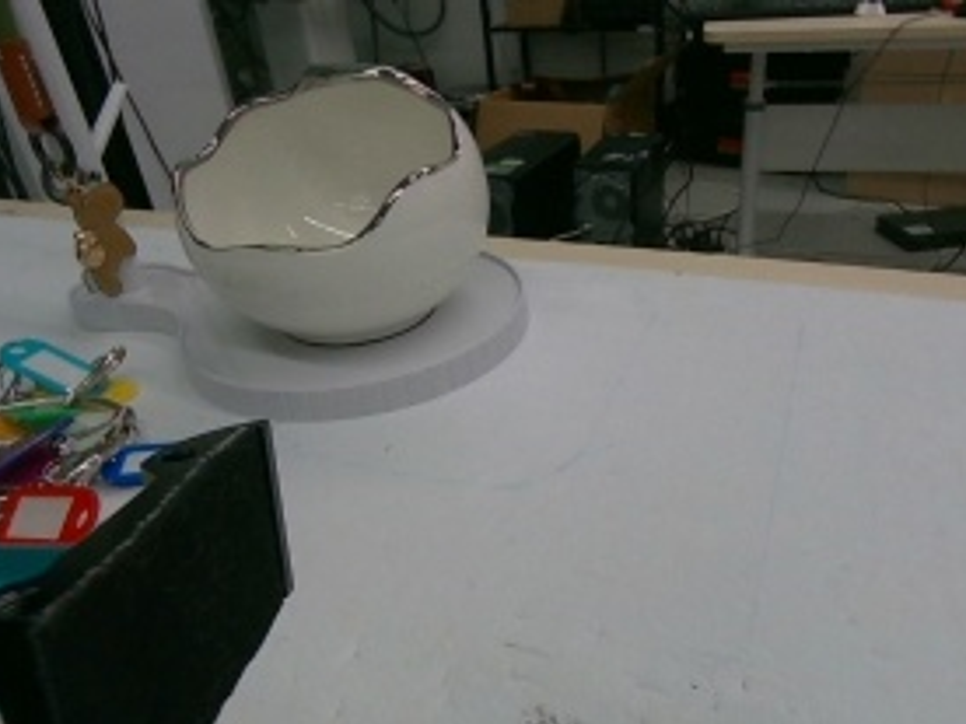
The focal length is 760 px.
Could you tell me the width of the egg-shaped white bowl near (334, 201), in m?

0.125

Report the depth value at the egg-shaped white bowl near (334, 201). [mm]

381

